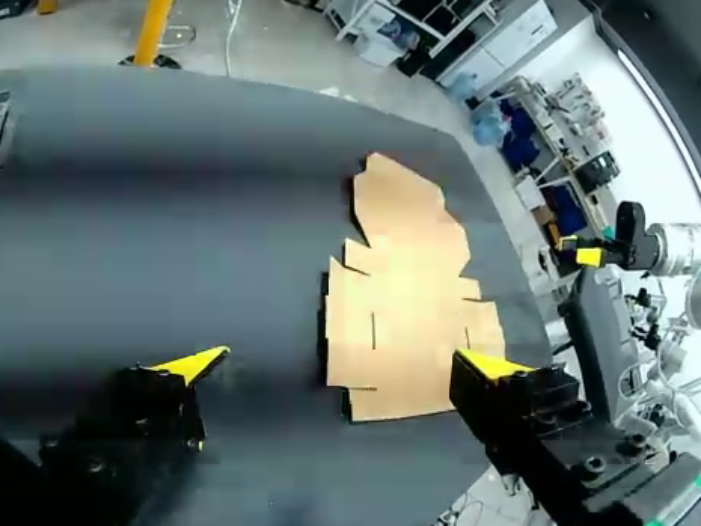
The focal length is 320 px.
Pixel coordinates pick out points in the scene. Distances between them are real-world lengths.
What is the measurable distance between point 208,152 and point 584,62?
545.9 centimetres

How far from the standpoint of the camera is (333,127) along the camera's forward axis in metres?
0.480

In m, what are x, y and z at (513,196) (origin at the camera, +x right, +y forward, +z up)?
(1.961, 3.413, 0.765)

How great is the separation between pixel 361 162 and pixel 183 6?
220.6 cm

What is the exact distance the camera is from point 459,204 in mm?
635

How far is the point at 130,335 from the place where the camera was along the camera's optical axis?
0.210 metres

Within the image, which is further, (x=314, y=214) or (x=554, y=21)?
(x=554, y=21)

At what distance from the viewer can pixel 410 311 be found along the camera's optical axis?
0.413 metres

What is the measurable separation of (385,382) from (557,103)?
5.087 meters

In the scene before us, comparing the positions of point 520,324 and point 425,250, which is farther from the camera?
point 520,324

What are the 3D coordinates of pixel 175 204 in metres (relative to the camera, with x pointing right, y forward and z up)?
(-0.172, 0.276, 0.056)

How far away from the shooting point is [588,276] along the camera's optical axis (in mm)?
1347

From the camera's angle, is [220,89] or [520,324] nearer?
[220,89]

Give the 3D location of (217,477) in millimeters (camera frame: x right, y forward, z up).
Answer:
(-108, 205, -182)

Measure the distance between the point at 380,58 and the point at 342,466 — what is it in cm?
316.4

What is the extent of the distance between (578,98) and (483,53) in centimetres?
180.4

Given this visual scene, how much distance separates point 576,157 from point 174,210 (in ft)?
15.783

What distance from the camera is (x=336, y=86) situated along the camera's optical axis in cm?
204.0

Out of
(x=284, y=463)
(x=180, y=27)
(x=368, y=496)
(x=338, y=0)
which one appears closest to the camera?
(x=284, y=463)

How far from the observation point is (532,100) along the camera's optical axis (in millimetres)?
3479

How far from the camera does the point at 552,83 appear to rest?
3.586 m

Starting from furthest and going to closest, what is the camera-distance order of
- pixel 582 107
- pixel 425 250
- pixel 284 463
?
pixel 582 107 → pixel 425 250 → pixel 284 463

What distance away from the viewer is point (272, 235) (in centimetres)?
33.3
